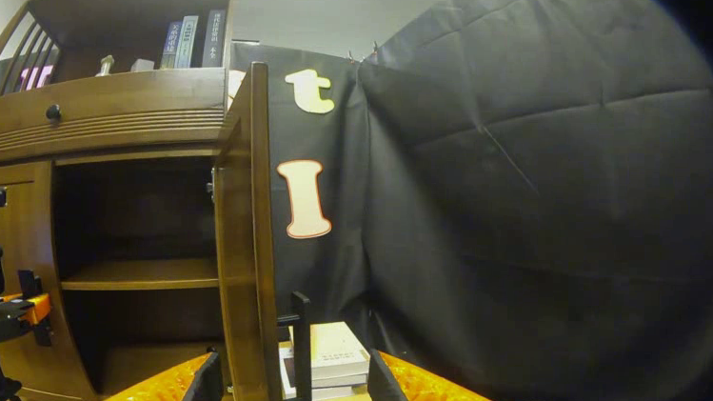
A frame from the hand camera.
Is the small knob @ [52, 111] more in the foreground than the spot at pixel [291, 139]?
Yes.
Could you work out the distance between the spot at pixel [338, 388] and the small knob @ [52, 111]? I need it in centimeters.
83 centimeters.
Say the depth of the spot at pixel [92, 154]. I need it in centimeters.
32 centimeters.
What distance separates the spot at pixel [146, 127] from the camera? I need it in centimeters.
36 centimeters.
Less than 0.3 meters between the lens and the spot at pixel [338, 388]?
No.
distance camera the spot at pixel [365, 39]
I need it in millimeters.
1516 millimeters.
